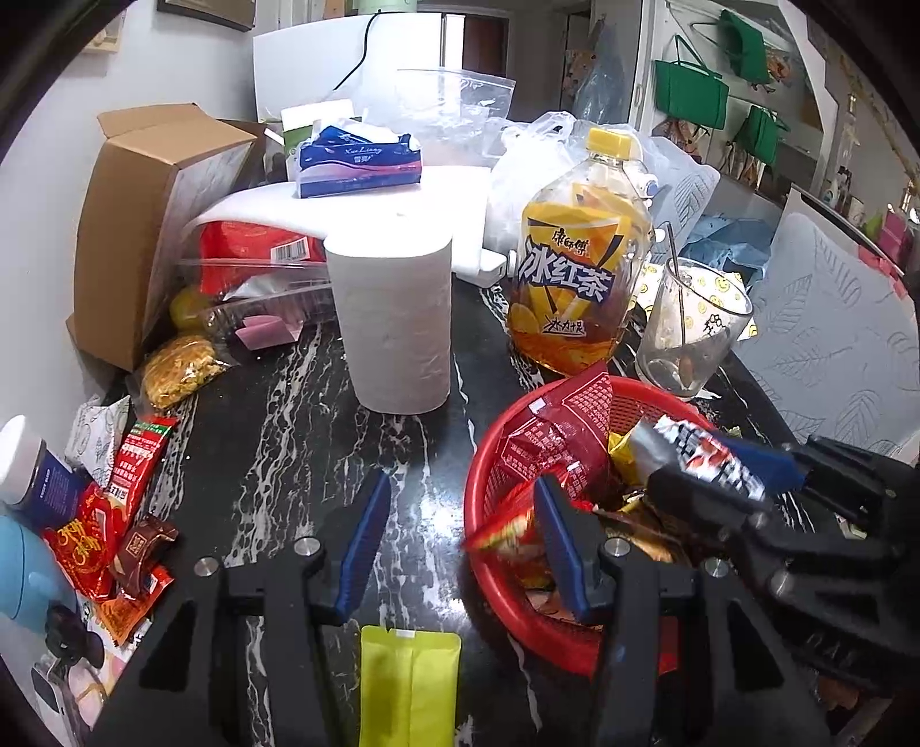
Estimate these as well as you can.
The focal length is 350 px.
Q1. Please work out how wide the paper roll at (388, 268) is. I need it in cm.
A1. 7.0 cm.

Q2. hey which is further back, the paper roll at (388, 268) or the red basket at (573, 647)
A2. The paper roll.

